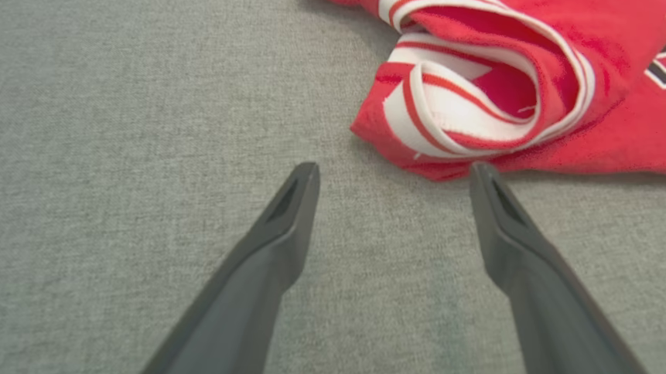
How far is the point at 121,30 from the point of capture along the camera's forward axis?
0.635ft

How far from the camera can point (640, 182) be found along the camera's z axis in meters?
0.147

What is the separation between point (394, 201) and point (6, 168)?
0.146m

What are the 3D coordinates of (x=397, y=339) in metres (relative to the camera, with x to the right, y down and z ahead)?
(0.021, 0.048, 0.122)

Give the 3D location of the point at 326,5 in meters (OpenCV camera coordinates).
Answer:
(-0.004, -0.103, 0.207)

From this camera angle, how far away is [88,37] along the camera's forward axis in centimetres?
19.1

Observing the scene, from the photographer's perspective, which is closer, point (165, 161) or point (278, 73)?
point (165, 161)

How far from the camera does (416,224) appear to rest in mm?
139

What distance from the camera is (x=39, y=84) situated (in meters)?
0.173

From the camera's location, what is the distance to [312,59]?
0.182m

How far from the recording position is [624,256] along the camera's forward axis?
13.3 centimetres

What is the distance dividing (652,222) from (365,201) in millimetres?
117

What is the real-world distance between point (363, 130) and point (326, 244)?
0.145ft

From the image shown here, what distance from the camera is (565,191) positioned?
145 millimetres

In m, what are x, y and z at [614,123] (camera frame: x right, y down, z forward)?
(0.114, -0.025, 0.139)

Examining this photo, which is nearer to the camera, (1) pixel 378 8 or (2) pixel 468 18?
(2) pixel 468 18

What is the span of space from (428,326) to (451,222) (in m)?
0.038

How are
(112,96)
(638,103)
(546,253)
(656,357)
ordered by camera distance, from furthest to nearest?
(112,96) > (638,103) > (656,357) > (546,253)

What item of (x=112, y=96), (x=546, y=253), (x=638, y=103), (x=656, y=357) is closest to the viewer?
(x=546, y=253)

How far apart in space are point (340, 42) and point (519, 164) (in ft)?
0.351

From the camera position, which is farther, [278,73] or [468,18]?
[278,73]

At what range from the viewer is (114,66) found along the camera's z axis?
179 mm
